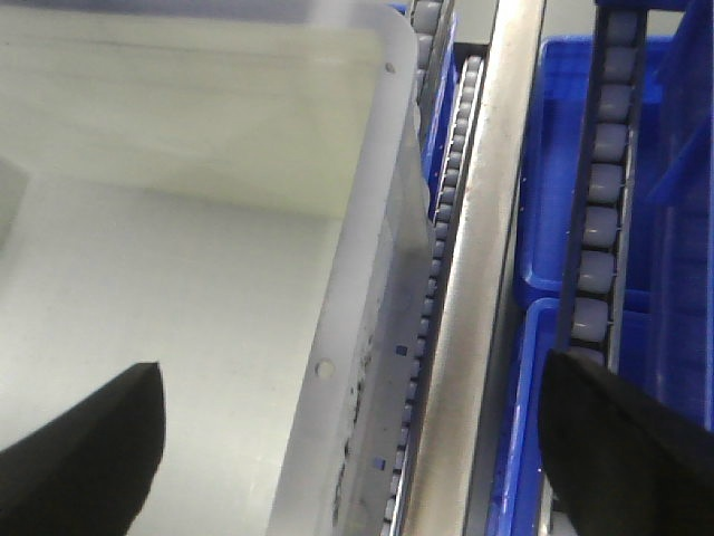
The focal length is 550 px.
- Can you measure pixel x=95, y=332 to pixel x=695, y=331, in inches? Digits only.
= 16.2
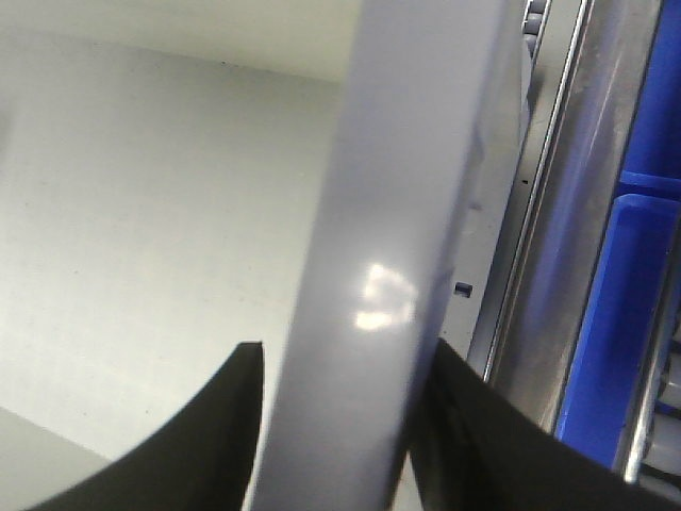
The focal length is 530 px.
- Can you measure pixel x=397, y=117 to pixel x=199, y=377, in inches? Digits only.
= 10.5
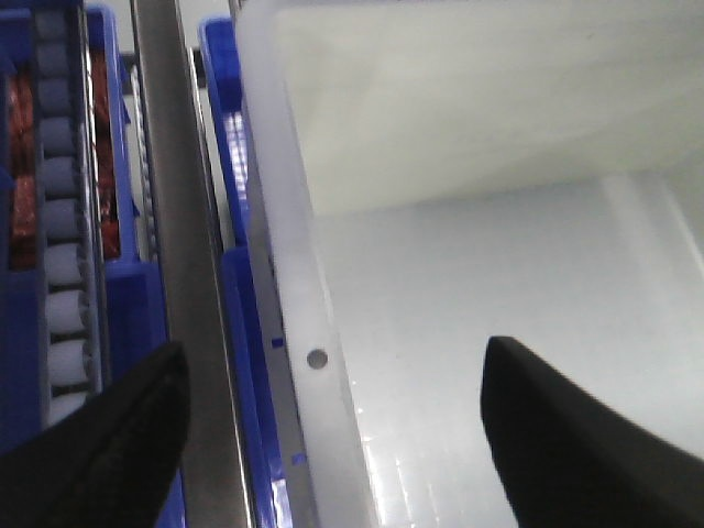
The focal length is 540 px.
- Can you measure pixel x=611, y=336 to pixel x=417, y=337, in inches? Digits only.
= 5.9
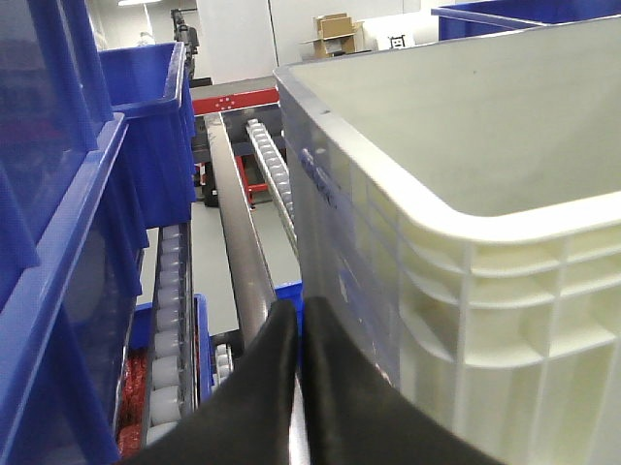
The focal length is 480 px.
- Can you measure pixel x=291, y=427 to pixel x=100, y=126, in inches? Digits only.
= 14.2
